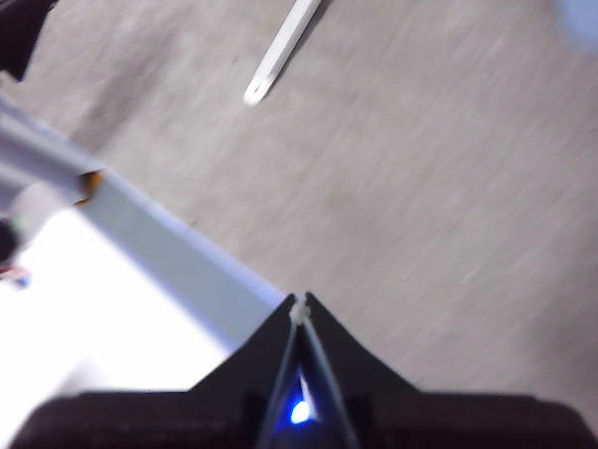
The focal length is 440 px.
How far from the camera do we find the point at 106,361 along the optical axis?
0.373 meters

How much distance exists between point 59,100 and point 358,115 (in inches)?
15.56

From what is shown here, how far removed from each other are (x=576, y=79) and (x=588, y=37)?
0.025 metres

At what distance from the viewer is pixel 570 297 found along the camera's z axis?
0.784 feet

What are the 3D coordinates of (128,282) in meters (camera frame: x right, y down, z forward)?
(-0.149, 0.050, 0.389)

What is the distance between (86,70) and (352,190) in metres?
0.394

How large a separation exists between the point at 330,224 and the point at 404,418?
276 millimetres

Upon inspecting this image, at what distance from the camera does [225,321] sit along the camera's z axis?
1.093 feet

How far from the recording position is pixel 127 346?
0.368 metres

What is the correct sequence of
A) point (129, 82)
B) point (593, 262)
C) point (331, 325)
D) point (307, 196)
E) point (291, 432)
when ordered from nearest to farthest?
1. point (291, 432)
2. point (331, 325)
3. point (593, 262)
4. point (307, 196)
5. point (129, 82)

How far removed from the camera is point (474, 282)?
263 mm

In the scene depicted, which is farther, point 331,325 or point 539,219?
point 539,219

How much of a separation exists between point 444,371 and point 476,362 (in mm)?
19

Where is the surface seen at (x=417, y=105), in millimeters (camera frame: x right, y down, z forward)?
(84, -84, 314)

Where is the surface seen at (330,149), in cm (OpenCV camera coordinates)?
(2.4, -5.8, 33.7)

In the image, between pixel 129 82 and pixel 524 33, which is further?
pixel 129 82

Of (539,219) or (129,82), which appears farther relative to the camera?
(129,82)

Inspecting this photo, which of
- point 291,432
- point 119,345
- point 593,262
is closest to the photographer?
point 291,432

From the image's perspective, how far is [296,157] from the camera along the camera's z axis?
0.350 m

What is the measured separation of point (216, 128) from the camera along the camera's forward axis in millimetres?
400

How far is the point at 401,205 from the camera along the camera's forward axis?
29.8 centimetres

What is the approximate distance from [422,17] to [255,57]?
5.91 inches

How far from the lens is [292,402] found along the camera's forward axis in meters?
0.095
